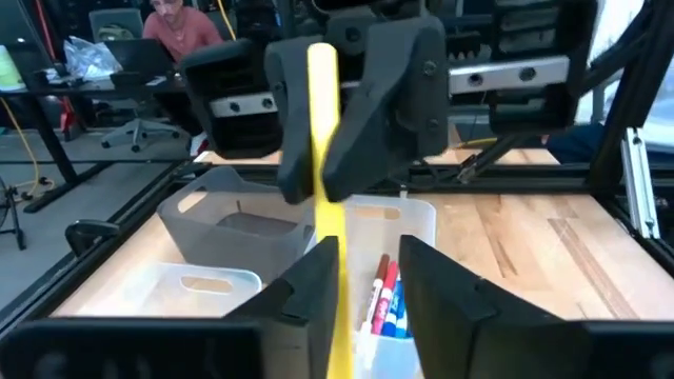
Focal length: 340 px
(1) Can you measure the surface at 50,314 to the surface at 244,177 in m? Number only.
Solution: 0.33
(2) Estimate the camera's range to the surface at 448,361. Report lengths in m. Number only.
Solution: 0.07
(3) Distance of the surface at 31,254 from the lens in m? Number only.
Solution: 1.77
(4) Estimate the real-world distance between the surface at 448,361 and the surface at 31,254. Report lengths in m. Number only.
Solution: 2.39
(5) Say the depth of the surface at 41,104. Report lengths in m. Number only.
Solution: 2.24
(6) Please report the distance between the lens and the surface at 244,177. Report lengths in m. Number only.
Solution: 0.63
